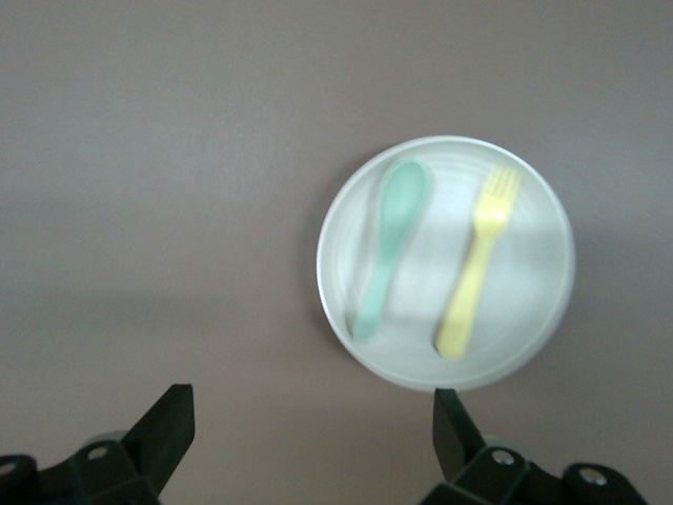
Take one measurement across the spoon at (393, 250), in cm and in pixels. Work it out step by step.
Actual size ≈ 13.4 cm
Opposite edges: (379, 321), (411, 160)
Size in pixels = √((411 - 379)² + (321 - 160)²) = 164 px
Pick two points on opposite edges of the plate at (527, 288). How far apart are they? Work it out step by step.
Actual size ≈ 21.0 cm
Opposite edges: (317, 263), (573, 263)
Size in pixels = 573 - 317 = 256 px
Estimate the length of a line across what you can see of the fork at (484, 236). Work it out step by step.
Actual size ≈ 16.2 cm
Opposite edges: (444, 355), (508, 168)
Size in pixels = √((508 - 444)² + (355 - 168)²) = 198 px
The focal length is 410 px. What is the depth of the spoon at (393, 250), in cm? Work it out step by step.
Distance = focal length × actual size / size in pixels = 410 × 13.4 / 164 = 33.5 cm
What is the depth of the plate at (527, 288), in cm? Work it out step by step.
Distance = focal length × actual size / size in pixels = 410 × 21.0 / 256 = 33.6 cm
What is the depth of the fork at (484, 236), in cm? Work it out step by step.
Distance = focal length × actual size / size in pixels = 410 × 16.2 / 198 = 33.5 cm
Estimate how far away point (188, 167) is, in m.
0.329
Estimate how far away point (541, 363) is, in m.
0.355
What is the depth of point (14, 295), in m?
0.341
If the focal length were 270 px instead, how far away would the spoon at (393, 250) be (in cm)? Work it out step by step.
Distance = focal length × actual size / size in pixels = 270 × 13.4 / 164 = 22.1 cm
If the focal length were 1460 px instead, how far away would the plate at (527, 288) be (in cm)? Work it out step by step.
Distance = focal length × actual size / size in pixels = 1460 × 21.0 / 256 = 119.8 cm
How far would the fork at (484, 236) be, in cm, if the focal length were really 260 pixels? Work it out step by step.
Distance = focal length × actual size / size in pixels = 260 × 16.2 / 198 = 21.3 cm
